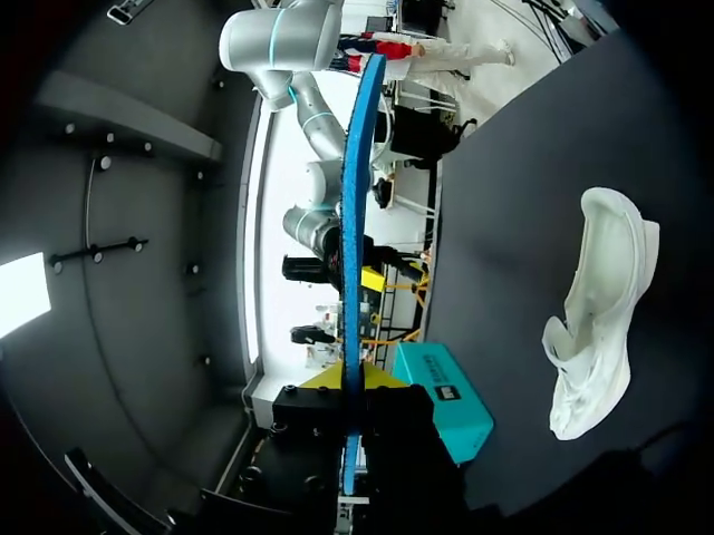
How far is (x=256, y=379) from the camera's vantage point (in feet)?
11.432

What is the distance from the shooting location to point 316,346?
3.526m

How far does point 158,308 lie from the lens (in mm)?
2075

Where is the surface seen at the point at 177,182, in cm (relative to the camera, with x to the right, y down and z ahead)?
(-222.1, -115.9, 221.0)

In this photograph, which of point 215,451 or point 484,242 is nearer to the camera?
point 484,242

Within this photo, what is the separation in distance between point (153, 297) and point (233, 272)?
3.987ft

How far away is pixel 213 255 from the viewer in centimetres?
291.9

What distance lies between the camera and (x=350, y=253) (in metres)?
0.085

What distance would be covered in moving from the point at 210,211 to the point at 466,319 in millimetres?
3378

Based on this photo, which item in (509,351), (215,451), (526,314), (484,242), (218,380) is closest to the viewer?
(526,314)

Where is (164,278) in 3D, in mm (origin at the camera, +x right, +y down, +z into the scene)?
(-2295, 55, 2193)

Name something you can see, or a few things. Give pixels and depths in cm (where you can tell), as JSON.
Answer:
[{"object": "insole", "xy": [355, 223], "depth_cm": 8.2}, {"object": "shoe", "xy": [597, 313]}]

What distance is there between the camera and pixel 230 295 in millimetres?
3020

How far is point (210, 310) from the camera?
3.037 metres

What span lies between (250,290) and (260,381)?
1.705 m

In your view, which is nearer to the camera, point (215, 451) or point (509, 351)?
point (509, 351)

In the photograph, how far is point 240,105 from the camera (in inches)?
99.09

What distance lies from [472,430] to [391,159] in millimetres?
2359
